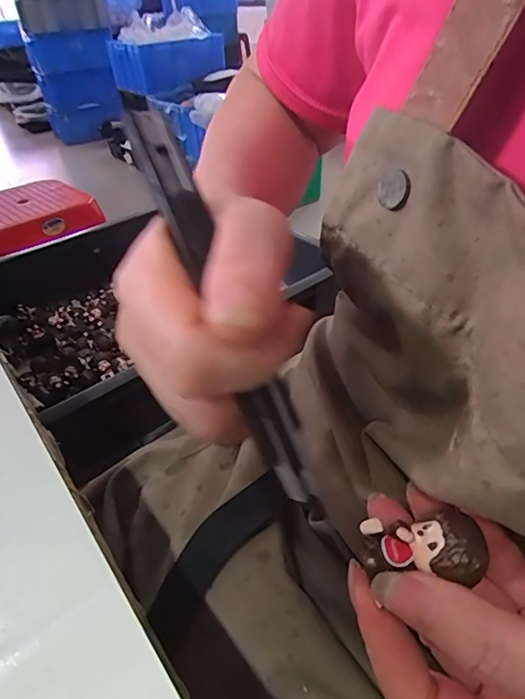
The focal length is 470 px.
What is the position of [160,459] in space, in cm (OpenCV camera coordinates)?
(-7.3, 7.9, 33.4)

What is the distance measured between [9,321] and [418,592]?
738 mm

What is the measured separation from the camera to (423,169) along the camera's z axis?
14.5 cm

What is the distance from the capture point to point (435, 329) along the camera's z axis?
162 mm

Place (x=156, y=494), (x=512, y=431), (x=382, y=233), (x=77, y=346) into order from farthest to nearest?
(x=77, y=346)
(x=156, y=494)
(x=382, y=233)
(x=512, y=431)

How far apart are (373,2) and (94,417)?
0.433 meters

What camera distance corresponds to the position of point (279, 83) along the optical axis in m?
0.295

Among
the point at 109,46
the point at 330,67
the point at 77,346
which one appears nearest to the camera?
the point at 330,67

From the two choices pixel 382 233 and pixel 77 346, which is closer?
pixel 382 233

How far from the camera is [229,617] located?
22.7 centimetres

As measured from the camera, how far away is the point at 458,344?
161 millimetres

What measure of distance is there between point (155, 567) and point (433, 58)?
0.906 feet

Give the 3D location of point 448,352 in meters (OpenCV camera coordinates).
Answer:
(0.065, 0.001, 0.164)

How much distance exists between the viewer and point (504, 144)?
0.144 metres

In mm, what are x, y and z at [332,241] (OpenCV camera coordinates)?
(29, -45, 193)

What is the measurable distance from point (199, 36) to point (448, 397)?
8.341 ft

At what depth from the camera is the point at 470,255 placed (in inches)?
5.69

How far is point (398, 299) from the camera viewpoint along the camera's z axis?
16.8cm

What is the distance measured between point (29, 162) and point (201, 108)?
854mm

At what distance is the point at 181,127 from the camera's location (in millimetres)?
1907

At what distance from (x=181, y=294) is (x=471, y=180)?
0.294 ft

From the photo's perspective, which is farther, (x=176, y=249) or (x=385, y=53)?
(x=385, y=53)

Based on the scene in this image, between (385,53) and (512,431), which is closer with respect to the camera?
(512,431)
